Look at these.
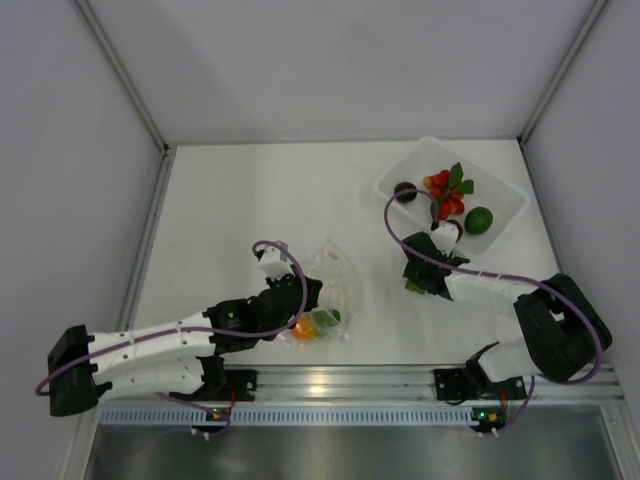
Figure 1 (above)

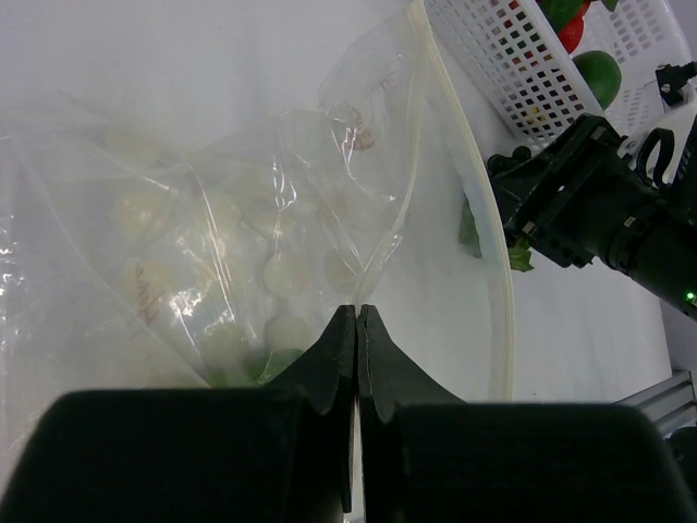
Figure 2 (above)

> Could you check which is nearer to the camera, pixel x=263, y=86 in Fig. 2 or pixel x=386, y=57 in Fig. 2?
pixel x=263, y=86 in Fig. 2
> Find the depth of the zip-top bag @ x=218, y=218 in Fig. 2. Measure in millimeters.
271
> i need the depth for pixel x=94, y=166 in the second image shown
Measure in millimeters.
236
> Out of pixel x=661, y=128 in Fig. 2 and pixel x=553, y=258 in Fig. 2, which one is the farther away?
pixel x=553, y=258 in Fig. 2
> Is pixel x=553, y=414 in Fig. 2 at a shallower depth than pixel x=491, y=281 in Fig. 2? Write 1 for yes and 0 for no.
1
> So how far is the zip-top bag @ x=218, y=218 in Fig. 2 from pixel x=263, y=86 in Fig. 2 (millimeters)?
103
